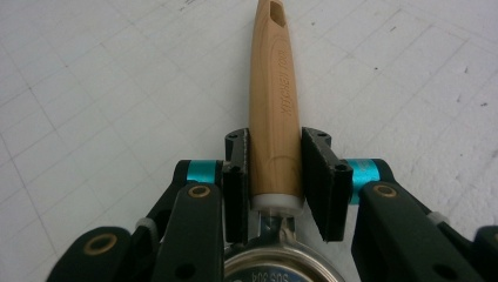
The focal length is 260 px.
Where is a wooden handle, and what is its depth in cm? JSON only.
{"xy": [274, 115], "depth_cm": 9.2}
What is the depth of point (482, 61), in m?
0.129
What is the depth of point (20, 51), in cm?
16.5
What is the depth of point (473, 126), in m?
0.114
